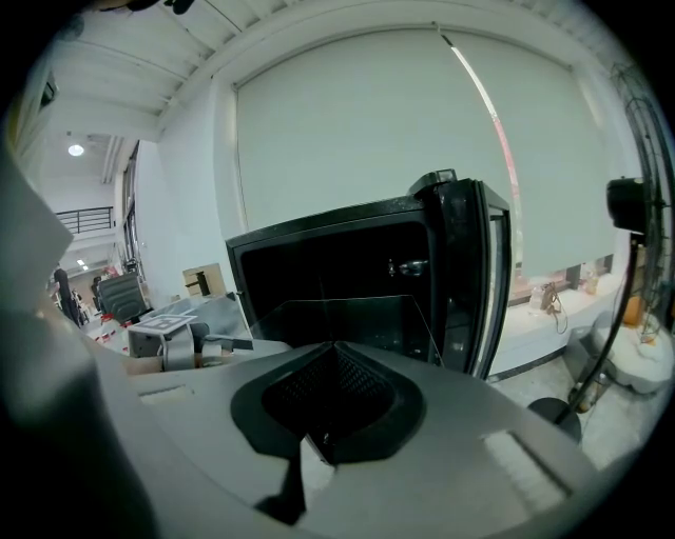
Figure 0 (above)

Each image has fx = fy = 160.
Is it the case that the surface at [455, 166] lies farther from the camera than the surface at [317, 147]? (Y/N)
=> N
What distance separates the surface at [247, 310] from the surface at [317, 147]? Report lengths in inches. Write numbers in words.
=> Thirty-four inches
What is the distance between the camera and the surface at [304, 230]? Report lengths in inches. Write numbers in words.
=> Nine inches
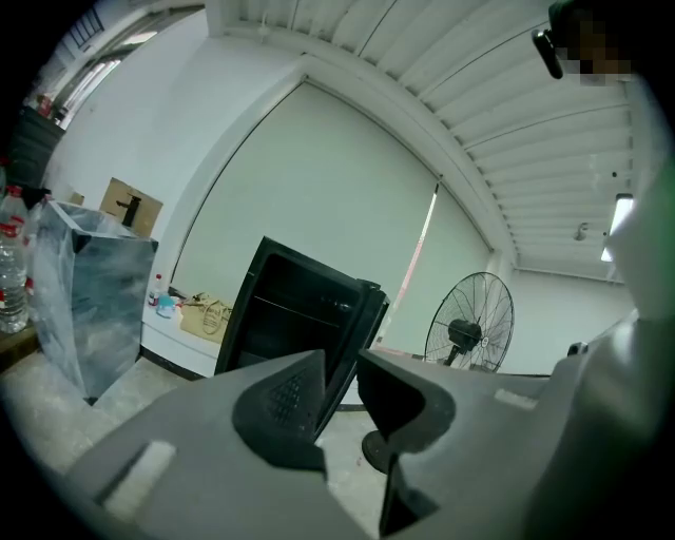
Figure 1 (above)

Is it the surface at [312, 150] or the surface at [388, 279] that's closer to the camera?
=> The surface at [312, 150]
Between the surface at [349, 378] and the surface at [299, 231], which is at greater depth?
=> The surface at [299, 231]
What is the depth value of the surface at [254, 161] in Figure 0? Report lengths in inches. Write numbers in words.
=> Thirty-four inches
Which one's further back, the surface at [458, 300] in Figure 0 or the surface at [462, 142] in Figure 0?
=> The surface at [462, 142] in Figure 0
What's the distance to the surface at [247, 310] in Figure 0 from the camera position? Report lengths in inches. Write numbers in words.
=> Eleven inches
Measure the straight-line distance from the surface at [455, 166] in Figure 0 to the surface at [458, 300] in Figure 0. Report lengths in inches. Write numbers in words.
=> Thirty-two inches
